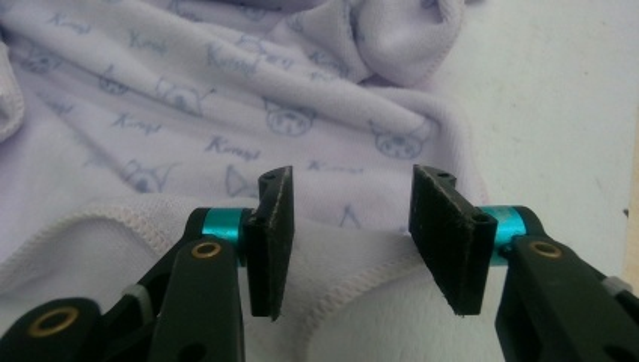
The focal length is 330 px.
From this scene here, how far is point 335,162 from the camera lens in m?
0.151

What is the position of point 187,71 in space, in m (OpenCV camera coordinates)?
(-0.068, -0.057, 0.170)

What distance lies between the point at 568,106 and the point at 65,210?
25.0 cm

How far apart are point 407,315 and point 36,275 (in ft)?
0.438

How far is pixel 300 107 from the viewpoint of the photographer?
0.535ft

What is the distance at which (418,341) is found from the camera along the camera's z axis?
0.120 metres

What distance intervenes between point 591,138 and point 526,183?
4.9cm

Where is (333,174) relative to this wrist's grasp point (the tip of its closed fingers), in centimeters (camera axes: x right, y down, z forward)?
(-0.2, -0.9, 3.4)

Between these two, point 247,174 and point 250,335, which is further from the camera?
point 247,174

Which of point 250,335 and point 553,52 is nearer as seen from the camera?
point 250,335

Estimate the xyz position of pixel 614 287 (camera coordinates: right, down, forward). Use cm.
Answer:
(5.5, 2.0, 6.1)

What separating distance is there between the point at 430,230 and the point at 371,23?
0.115 m

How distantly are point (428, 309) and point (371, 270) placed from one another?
0.128 ft

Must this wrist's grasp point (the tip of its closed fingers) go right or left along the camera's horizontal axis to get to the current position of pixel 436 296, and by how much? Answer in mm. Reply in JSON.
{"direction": "right", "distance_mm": 37}

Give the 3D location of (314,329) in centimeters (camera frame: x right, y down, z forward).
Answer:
(-0.1, 4.6, 10.0)

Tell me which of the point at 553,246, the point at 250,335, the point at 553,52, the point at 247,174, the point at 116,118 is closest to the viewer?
the point at 553,246

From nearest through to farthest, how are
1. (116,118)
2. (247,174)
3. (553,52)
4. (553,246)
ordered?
(553,246) → (247,174) → (116,118) → (553,52)

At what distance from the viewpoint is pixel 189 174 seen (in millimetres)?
142

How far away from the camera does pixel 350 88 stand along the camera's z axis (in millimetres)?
157

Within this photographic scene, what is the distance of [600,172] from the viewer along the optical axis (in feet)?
0.509

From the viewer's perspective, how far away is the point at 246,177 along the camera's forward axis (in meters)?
0.143

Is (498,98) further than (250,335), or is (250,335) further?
(498,98)

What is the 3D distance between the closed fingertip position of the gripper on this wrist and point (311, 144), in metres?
0.053

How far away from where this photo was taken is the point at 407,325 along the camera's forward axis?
122 mm

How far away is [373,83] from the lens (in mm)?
173

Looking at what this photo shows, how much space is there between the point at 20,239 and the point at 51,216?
0.041 feet

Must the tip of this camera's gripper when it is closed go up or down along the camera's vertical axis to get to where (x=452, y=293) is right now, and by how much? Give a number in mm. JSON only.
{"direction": "down", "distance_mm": 20}
